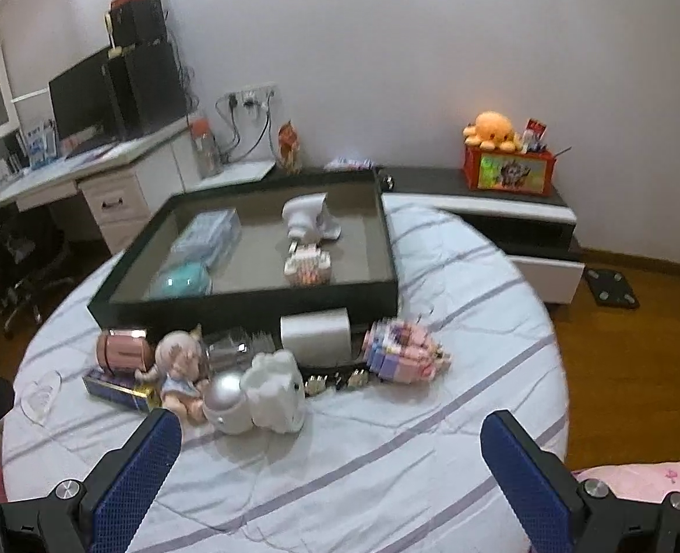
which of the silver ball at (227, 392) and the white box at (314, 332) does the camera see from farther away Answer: white box
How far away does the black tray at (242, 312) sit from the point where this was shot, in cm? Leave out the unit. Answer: 27.0
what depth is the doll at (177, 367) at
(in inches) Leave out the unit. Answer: 9.1
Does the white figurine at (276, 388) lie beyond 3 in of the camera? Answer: Yes.
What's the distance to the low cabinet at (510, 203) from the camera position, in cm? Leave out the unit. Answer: 111.6
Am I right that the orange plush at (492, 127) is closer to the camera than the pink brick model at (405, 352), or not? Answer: No.
